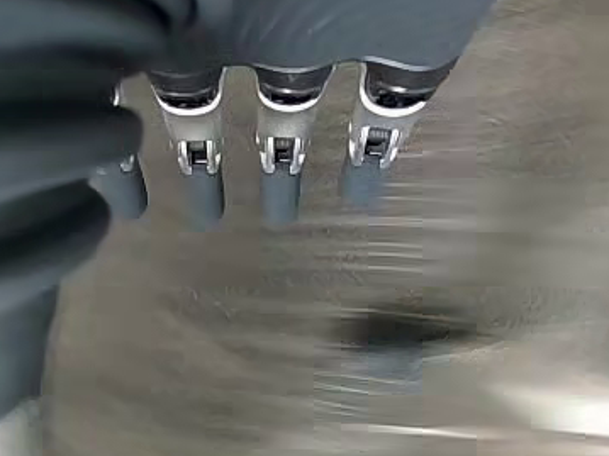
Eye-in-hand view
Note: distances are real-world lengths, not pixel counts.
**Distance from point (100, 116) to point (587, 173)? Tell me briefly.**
distance from point (587, 173) to point (100, 116) is roughly 51.2 centimetres

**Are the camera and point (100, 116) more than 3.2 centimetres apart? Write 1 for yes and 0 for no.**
1

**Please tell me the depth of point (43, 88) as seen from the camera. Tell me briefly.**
In camera coordinates, point (43, 88) has a depth of 5.7 centimetres.

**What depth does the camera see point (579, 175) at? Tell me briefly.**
Point (579, 175) has a depth from the camera of 50.5 centimetres.

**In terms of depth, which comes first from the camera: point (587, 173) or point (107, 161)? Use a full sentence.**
Weighing point (587, 173) against point (107, 161) for camera distance, the nearer is point (107, 161).

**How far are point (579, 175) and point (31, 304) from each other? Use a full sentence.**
Point (31, 304) lies at a distance from point (579, 175) of about 51.9 centimetres.

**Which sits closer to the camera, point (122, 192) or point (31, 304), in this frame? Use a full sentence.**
Point (122, 192) and point (31, 304) differ in depth, and the closer of them is point (31, 304).

